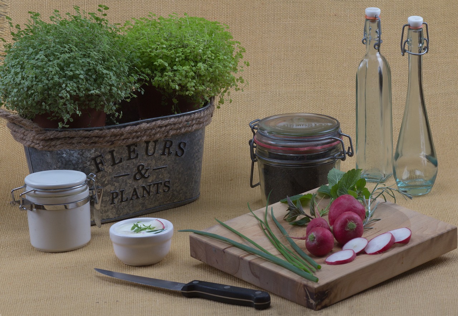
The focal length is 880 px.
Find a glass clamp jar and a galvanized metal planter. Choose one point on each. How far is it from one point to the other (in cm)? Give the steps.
Glass clamp jar: at (295, 152), depth ≈ 119.1 cm
Galvanized metal planter: at (135, 170), depth ≈ 121.0 cm
Difference across the image ≈ 22.1 cm
Depth difference = 121.0 - 119.1 = 1.9 cm
Straight-line distance = √(difference across the image² + depth difference²) = √(22.1² + 1.9²) = 22.2 cm
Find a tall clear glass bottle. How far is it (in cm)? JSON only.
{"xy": [415, 120], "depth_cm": 128.1}
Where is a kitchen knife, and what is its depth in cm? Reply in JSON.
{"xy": [203, 290], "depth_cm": 100.1}
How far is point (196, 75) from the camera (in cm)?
121.5
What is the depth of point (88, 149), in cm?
116.3
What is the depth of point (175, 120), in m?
1.210
